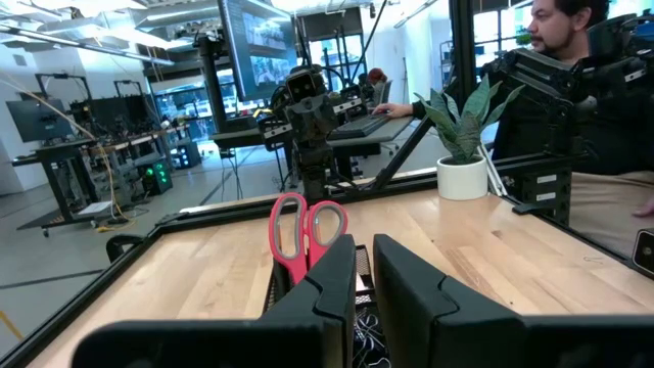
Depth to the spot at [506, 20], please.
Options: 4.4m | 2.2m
4.4m

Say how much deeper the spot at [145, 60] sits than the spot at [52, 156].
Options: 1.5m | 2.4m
1.5m

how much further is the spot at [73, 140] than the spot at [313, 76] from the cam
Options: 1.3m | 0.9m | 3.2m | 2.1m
3.2m

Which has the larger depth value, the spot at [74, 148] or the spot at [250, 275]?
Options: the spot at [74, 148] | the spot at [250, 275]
the spot at [74, 148]

